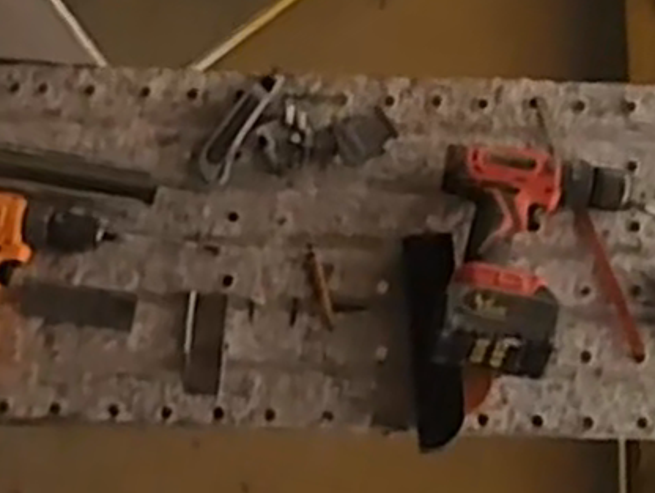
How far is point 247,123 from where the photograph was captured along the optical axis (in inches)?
45.98

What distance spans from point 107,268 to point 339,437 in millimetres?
1614

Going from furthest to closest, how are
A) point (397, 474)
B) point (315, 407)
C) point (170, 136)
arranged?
point (397, 474)
point (170, 136)
point (315, 407)

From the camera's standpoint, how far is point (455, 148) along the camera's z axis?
3.719ft

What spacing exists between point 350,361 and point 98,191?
1.062ft

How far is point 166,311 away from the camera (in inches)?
44.22

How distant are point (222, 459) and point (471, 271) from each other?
6.091 feet

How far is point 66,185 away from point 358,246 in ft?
1.036

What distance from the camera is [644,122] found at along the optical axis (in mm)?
1198

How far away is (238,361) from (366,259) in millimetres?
167

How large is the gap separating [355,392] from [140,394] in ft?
0.698

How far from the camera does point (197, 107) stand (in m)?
1.200

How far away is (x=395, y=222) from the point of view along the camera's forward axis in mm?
1157

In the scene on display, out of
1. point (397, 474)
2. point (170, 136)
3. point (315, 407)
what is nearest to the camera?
point (315, 407)

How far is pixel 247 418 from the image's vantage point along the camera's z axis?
3.574 feet

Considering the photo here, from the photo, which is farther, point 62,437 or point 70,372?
point 62,437

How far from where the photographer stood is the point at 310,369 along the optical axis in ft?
3.607

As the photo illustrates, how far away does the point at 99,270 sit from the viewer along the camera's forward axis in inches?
44.79

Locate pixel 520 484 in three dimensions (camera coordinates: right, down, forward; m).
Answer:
(0.427, 0.526, 2.411)

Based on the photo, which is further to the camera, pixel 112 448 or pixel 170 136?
pixel 112 448

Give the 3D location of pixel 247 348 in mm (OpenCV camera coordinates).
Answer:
(-80, 103, 1108)

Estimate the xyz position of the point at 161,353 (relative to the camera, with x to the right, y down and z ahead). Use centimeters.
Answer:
(-16.6, 10.7, 110.9)

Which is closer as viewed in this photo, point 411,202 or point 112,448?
point 411,202
